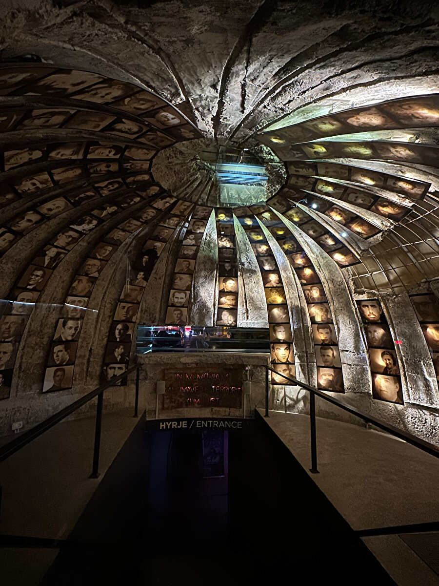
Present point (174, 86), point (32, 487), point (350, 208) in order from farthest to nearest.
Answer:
point (350, 208) > point (32, 487) > point (174, 86)

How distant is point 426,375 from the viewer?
5.88m

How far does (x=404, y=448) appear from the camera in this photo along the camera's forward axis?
16.6 ft

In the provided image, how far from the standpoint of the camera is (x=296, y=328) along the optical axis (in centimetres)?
834

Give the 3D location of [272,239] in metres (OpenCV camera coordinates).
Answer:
(1.42, -1.43, 7.95)

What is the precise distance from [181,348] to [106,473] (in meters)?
4.71

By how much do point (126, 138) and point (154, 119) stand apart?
2.04ft

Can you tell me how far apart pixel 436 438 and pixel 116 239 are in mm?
7750

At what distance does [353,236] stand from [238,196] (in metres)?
2.64

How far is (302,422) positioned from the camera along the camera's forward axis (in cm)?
635

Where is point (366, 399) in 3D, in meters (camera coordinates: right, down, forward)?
(3.42, 2.49, 6.94)

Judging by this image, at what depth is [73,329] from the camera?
24.3 ft

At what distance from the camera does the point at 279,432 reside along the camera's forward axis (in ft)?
18.0

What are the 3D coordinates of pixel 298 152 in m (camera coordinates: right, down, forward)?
(1.12, -1.99, 4.22)

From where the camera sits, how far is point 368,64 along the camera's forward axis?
2396mm

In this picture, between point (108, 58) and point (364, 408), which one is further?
point (364, 408)

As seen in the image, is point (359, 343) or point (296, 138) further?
point (359, 343)

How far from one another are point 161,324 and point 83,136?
5.47 meters

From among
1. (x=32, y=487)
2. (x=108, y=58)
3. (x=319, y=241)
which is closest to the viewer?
(x=108, y=58)

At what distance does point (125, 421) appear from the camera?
577 cm

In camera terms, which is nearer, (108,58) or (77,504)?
(108,58)

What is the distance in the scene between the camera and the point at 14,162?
156 inches

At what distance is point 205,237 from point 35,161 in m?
4.66
